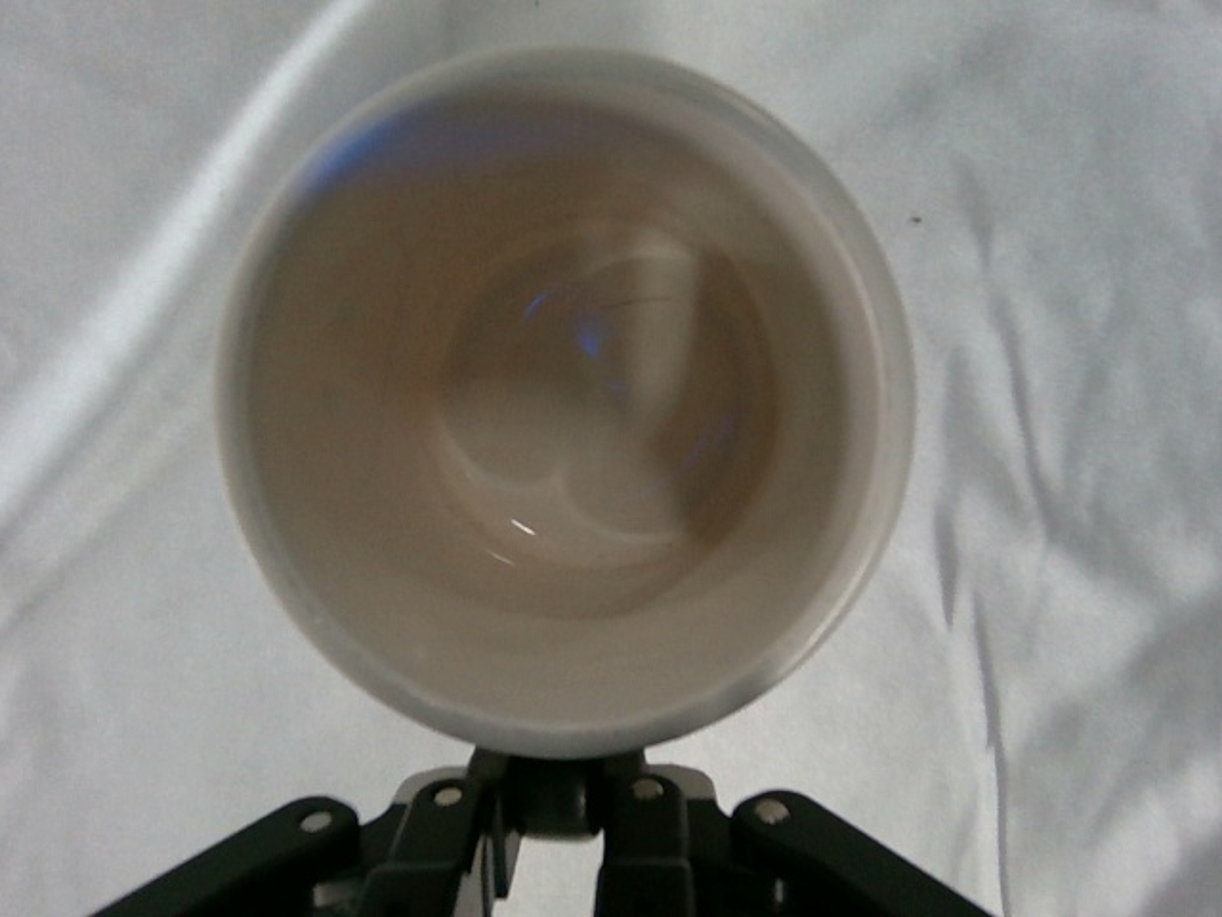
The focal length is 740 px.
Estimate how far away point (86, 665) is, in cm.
23.4
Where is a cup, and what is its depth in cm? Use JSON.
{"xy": [566, 411], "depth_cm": 17.0}
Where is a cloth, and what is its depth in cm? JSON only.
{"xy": [1007, 715], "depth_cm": 24.7}
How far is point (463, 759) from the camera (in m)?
0.243
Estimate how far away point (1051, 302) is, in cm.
23.2
